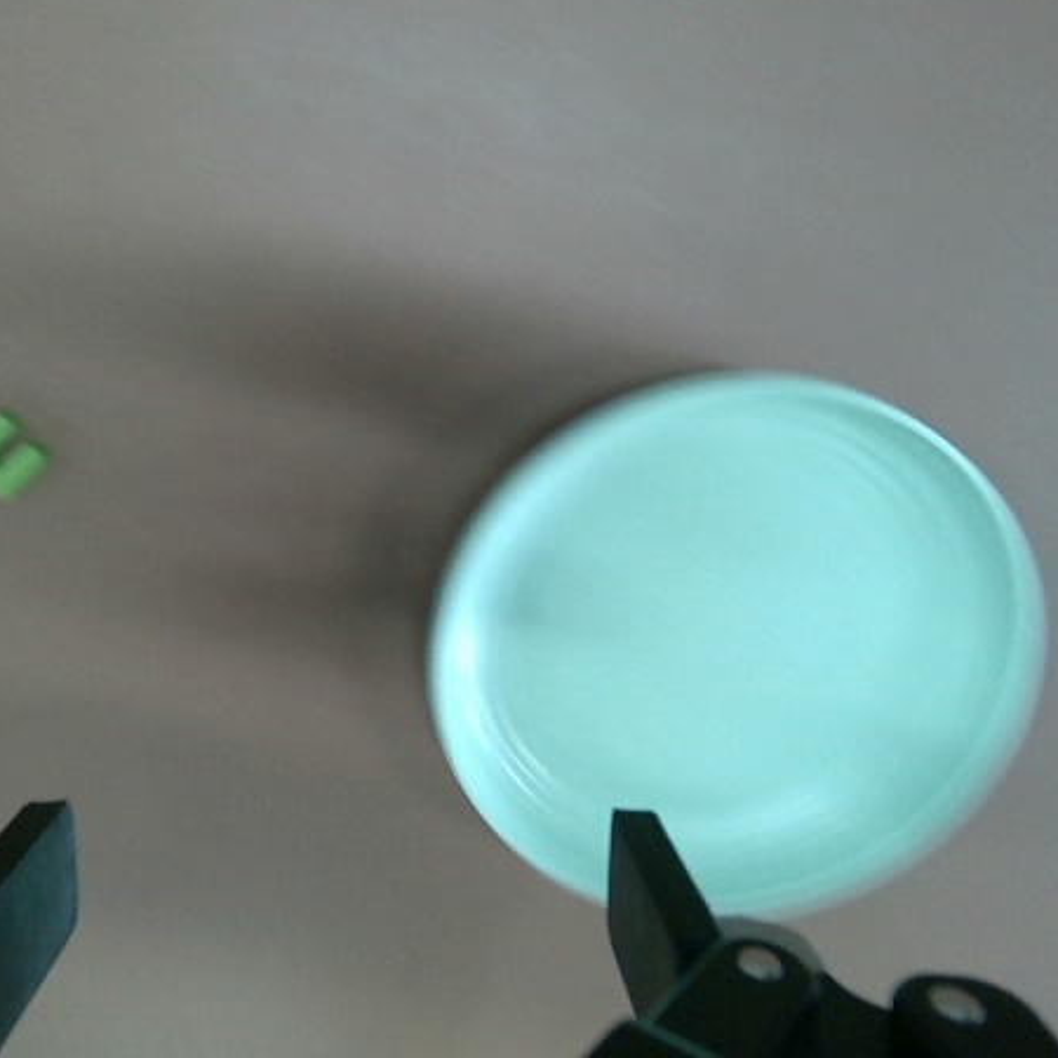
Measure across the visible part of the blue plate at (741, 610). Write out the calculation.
True size: about 20.2 cm
Edge pixels: (435, 613), (1039, 670)
Size in the image = sqrt((1039 - 435)^2 + (670 - 613)^2) = 607 px
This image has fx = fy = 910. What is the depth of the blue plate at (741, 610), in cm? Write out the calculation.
Depth = focal length * true size / size in the image = 910 * 20.2 / 607 = 30.3 cm
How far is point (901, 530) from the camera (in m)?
0.31
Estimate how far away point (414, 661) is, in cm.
33.2
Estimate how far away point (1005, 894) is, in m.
0.35
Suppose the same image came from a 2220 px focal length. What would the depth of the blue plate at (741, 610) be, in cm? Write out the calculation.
Depth = focal length * true size / size in the image = 2220 * 20.2 / 607 = 73.9 cm
